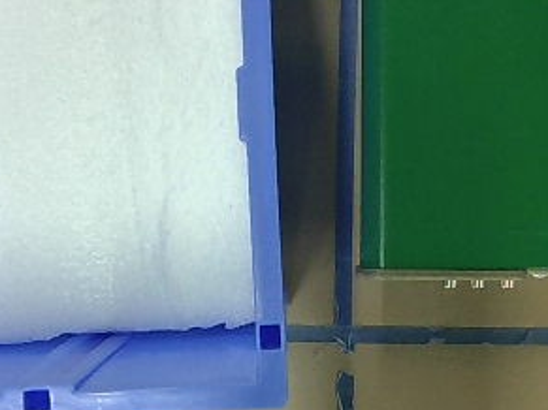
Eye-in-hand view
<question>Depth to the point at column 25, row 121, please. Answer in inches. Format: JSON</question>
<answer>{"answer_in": 18.1}</answer>
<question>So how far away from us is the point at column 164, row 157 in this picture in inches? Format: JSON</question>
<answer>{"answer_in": 18.1}</answer>
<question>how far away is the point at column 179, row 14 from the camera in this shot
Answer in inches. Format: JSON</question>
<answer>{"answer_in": 18.1}</answer>
